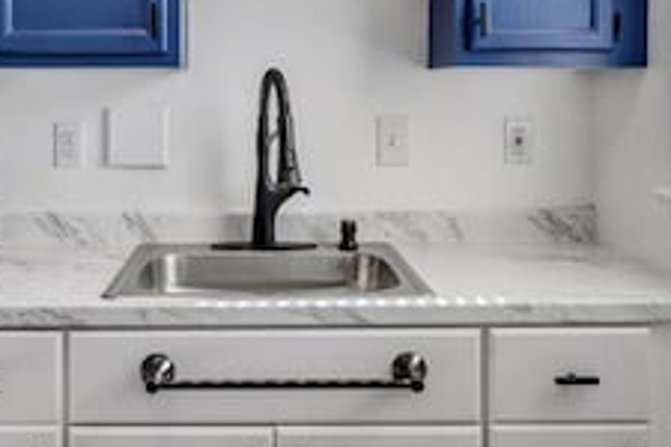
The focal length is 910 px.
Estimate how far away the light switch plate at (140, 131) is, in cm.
233.4
